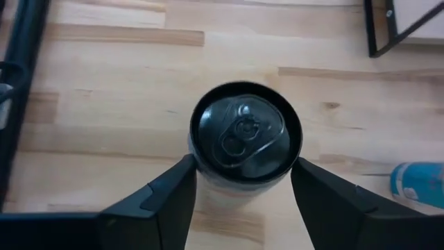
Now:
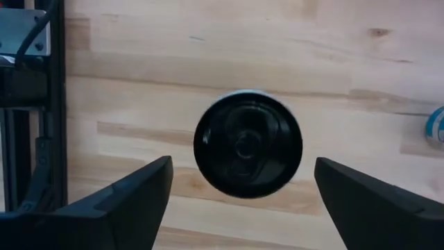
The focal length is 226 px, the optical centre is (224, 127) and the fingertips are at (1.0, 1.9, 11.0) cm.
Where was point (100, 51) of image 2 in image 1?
[66, 124]
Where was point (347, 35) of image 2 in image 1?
[307, 107]
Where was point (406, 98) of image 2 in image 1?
[368, 161]
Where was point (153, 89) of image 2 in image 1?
[122, 163]
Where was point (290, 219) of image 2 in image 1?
out of view
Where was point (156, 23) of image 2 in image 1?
[131, 98]
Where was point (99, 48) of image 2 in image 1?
[65, 121]
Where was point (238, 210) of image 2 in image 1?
out of view
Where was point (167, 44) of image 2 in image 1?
[141, 118]
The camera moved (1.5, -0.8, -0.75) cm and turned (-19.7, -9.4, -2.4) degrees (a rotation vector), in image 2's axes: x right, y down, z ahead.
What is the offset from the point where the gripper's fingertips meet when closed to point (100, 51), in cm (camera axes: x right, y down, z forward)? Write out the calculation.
Same point in image 1: (66, 124)
Lens distortion: small, but the shift is too small to rely on once the turn is undone
Depth ≈ 27.9 cm
Right of the camera ≈ -15.4 cm
Down from the camera ≈ -9.6 cm
Offset = (right, down, depth) − fingertips = (-15.4, -9.6, 27.9) − (1.0, 1.9, 11.0) = (-16.4, -11.5, 16.9) cm
Between the fingers? no
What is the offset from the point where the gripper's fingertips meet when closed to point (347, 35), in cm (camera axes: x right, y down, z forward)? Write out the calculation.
Same point in image 1: (307, 107)
Lens distortion: small
Corrected for the turn = (307, 107) rotated by (19.7, 9.4, 2.4) degrees = (366, 22)
Disparity in x = 366 − 347 = 19 px
Pixels from centre = 366 − 224 = 142 px
Depth = (focal length × move right − pixels from centre × move ahead) / disparity = (226 × 1.5 − 142 × (-0.75)) / 19 = (339 − (-106.5)) / 19 = 445.5 / 19 = 23.4 cm
Right of the camera ≈ 13.0 cm
Down from the camera ≈ -9.7 cm
Offset = (right, down, depth) − fingertips = (13.0, -9.7, 23.4) − (1.0, 1.9, 11.0) = (12.0, -11.6, 12.4) cm
Between the fingers? no
